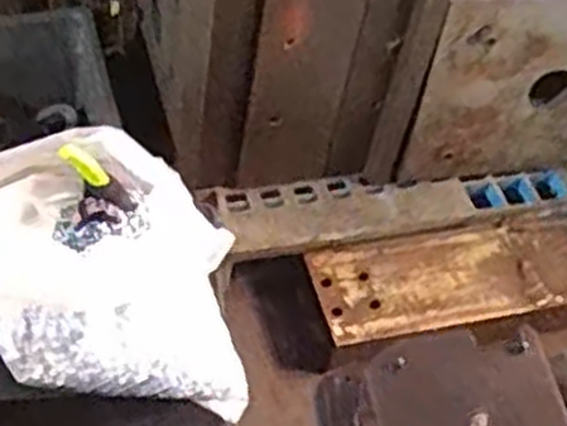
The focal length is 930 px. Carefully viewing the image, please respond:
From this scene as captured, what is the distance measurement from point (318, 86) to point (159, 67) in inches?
7.43

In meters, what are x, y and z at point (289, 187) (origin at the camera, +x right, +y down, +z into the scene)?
(0.008, -0.031, 1.149)

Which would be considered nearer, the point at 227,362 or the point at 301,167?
the point at 227,362

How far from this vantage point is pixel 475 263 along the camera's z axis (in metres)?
1.119

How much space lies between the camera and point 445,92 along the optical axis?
1079 millimetres

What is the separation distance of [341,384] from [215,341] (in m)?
0.169

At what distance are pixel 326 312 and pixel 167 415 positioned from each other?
28.9cm

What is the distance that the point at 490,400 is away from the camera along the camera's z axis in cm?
52.0

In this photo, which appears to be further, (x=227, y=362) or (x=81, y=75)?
(x=81, y=75)

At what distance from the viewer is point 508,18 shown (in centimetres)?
101.4

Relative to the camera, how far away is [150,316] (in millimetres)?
701

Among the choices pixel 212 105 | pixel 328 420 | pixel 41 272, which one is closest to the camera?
pixel 328 420

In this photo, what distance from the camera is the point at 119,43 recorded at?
1160mm

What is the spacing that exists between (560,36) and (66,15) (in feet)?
1.861

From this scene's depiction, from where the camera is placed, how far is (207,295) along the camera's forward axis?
704 mm

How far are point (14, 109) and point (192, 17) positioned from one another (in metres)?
0.318

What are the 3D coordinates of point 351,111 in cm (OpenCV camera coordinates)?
(7.9, -11.7, 109.1)

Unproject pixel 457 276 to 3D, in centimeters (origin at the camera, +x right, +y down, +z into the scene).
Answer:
(20.5, 7.4, 110.4)

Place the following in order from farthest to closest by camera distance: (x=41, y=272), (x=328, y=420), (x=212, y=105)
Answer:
(x=212, y=105)
(x=41, y=272)
(x=328, y=420)

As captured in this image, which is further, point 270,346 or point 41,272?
point 270,346

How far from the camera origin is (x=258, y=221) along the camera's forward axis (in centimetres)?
111.1

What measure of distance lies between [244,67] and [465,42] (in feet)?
0.795

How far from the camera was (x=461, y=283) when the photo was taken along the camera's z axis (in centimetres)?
109.7
